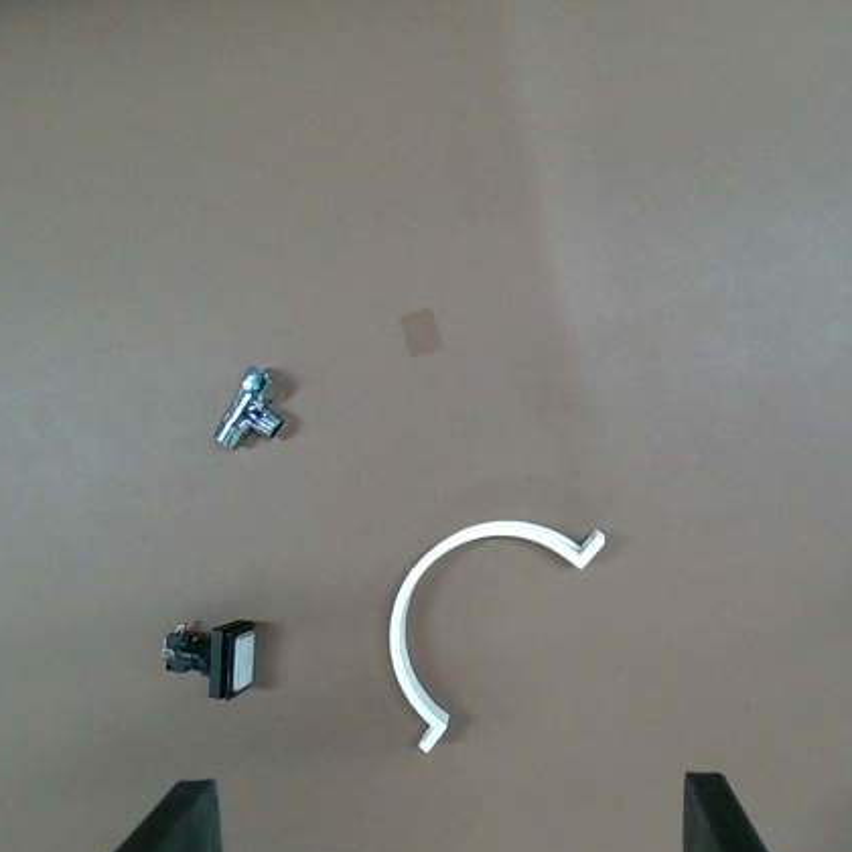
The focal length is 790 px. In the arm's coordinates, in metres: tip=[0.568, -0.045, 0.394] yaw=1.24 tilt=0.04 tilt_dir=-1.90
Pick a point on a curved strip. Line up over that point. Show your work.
Curved strip: pixel (542, 536)
Where the gripper would land: (513, 535)
Gap right in the picture ≈ 0.021 m
Gap up in the picture ≈ -0.001 m
Picture right, in the arm's axes = (cos(yaw), sin(yaw)) = (cos(1.24), sin(1.24)) = (0.325, 0.946)
Picture up, in the arm's axes = (-sin(yaw), cos(yaw)) = (-0.946, 0.325)
Move = gap right × picture right + gap up × picture up = 0.021 × (0.325, 0.946) + (-0.001) × (-0.946, 0.325) = (0.008, 0.020) m
New position = tip + move = (0.568, -0.045) + (0.008, 0.020) = (0.576, -0.025) m
Length of the move = √(0.008² + 0.020²) = 0.022 m
Already lined up (within 0.02 m)? 0.022 ≥ 0.02, so no
